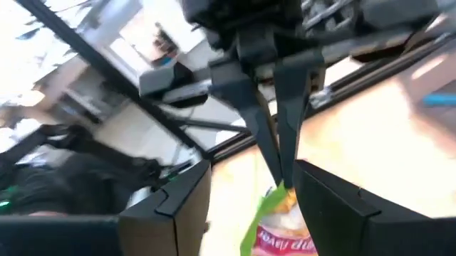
**Lining up with the snack bag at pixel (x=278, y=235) — what's the left/right and up/down move for the gripper in millimeters?**
right: 20, down: 55

**What is the depth gap between the gripper fingertips and the snack bag, along the approach direction only in millimeters?**
14

